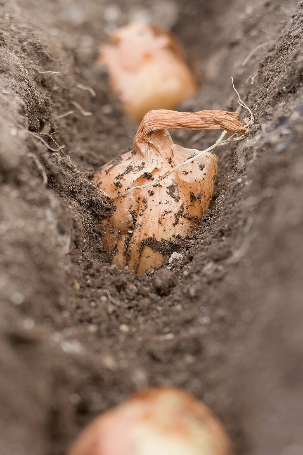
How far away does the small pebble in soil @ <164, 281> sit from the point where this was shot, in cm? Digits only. 11.6
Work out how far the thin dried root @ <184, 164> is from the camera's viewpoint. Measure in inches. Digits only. 4.9
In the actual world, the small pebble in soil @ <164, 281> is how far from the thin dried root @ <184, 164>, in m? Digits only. 0.025
